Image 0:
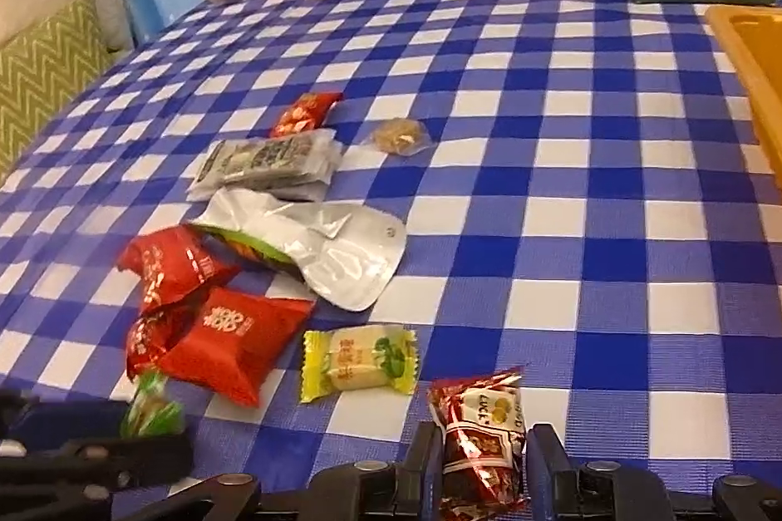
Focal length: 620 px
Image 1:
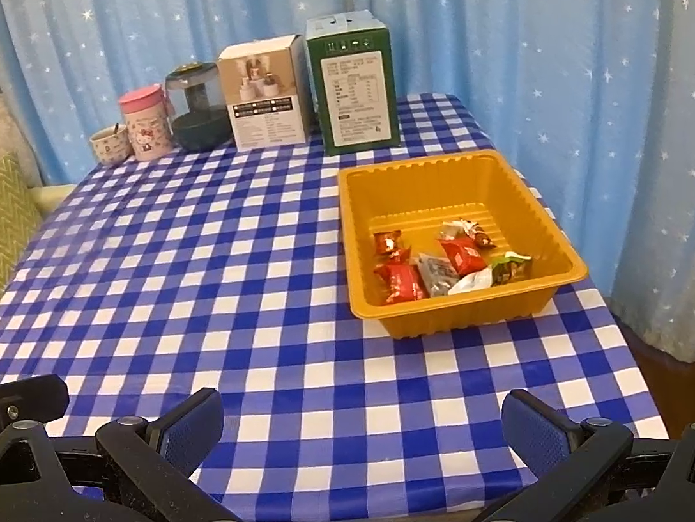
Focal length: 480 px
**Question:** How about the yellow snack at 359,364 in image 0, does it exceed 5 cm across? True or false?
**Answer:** False

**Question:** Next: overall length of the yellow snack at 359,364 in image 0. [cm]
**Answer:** A ruler laid along the yellow snack at 359,364 in image 0 would read about 4.5 cm.

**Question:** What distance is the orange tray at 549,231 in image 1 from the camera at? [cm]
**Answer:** In camera coordinates, the orange tray at 549,231 in image 1 has a depth of 45.6 cm.

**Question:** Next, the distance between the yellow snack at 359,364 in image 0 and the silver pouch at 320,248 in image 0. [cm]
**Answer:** Measured point to point, the yellow snack at 359,364 in image 0 and the silver pouch at 320,248 in image 0 are 6.6 cm apart.

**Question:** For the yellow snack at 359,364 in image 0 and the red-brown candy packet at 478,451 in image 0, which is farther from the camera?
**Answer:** Between the yellow snack at 359,364 in image 0 and the red-brown candy packet at 478,451 in image 0, the object deeper in the scene is the yellow snack.

